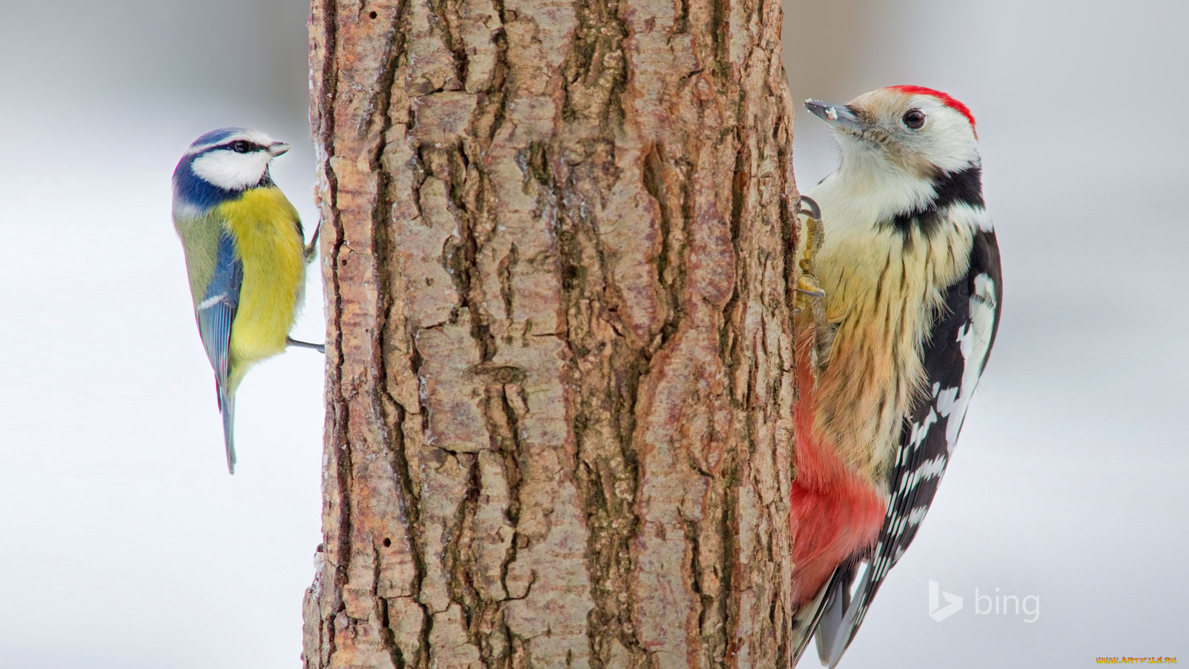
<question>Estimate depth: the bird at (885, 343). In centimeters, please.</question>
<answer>37.1</answer>
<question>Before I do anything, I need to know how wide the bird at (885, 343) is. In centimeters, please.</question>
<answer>6.1</answer>
